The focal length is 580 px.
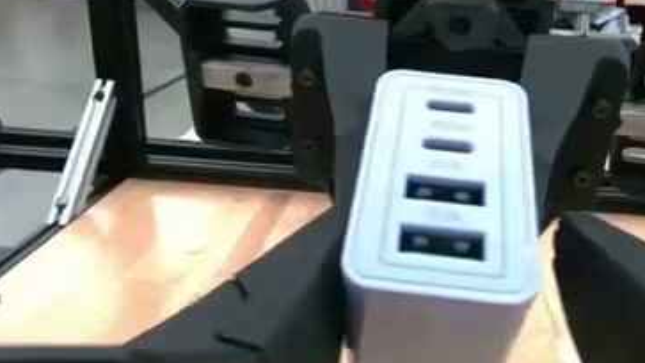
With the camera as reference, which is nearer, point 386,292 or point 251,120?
point 386,292

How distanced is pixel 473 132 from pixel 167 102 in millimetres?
3558

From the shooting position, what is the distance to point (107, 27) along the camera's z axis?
0.588 metres

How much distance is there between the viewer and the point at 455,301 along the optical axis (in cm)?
8.3

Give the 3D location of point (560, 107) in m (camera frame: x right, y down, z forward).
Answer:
(0.064, -0.020, 0.147)

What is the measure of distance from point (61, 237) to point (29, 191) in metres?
2.343

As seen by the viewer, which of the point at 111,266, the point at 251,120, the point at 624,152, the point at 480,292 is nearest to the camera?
the point at 480,292

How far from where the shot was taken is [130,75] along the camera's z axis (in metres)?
0.609

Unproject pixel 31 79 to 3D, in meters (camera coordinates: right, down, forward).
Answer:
(-1.562, -0.561, 3.274)

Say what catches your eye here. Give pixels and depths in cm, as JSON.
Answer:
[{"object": "ports", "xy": [443, 193], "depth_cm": 9.5}]

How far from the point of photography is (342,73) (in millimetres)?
162

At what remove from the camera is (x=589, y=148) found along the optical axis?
15.9 centimetres

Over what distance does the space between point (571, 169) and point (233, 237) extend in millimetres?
403

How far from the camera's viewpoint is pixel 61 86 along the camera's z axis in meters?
3.185

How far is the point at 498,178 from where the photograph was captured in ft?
0.304

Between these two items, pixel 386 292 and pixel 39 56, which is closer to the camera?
pixel 386 292

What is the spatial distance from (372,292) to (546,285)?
41.1 cm

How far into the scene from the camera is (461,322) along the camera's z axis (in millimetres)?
86
